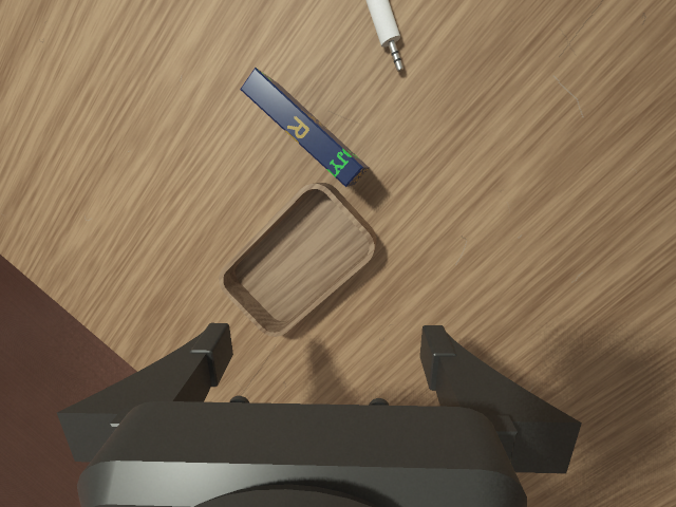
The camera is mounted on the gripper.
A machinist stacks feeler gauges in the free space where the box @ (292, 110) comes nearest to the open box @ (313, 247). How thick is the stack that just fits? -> approximately 0.9 cm
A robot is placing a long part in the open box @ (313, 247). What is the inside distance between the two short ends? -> approximately 7.9 cm
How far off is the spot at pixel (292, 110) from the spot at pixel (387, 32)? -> approximately 5.9 cm
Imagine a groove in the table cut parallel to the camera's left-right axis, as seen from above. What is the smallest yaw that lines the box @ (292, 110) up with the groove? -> approximately 42°
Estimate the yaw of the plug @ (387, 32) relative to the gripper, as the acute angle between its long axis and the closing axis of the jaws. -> approximately 69°
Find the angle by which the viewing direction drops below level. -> approximately 73°
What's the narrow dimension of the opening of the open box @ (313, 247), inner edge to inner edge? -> approximately 4.6 cm
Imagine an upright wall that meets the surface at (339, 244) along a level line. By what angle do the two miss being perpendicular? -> approximately 0°
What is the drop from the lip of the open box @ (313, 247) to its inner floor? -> approximately 1.5 cm
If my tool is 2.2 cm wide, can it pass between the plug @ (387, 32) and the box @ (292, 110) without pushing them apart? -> yes
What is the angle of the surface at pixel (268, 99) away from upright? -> approximately 90°
